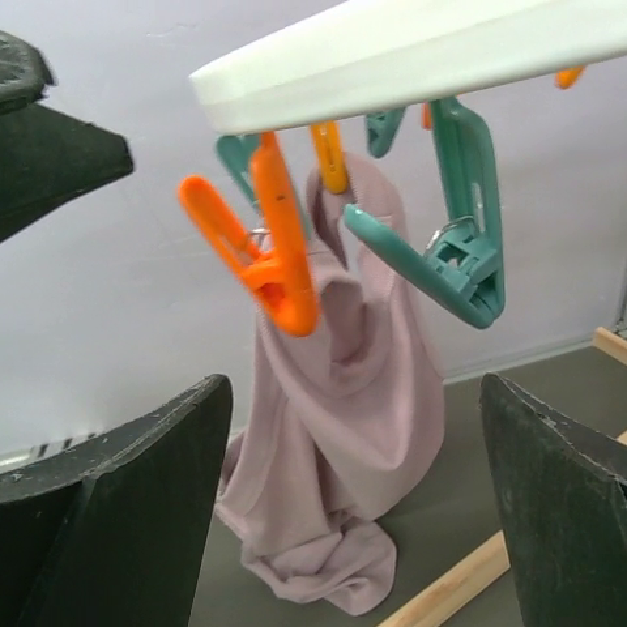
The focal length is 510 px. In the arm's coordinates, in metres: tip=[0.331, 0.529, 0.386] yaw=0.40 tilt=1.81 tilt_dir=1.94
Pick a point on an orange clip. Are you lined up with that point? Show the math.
Orange clip: at (273, 274)
Going straight down, the gripper lands at: (355, 387)
Error right in the picture: about -0.021 m
Error up in the picture: about 0.020 m
Picture right, in the arm's axes = (cos(yaw), sin(yaw)) = (cos(0.40), sin(0.40)) = (0.921, 0.389)
Picture up, in the arm's axes = (-sin(yaw), cos(yaw)) = (-0.389, 0.921)
Move = error right * picture right + error up * picture up = -0.021 * (0.921, 0.389) + 0.020 * (-0.389, 0.921) = (-0.027, 0.010) m
Target = tip + move = (0.331, 0.529) + (-0.027, 0.010) = (0.304, 0.539) m
Length of the move = sqrt((-0.027)^2 + 0.010^2) = 0.029 m
Lined up (within 0.02 m)? 0.029 >= 0.02, so no
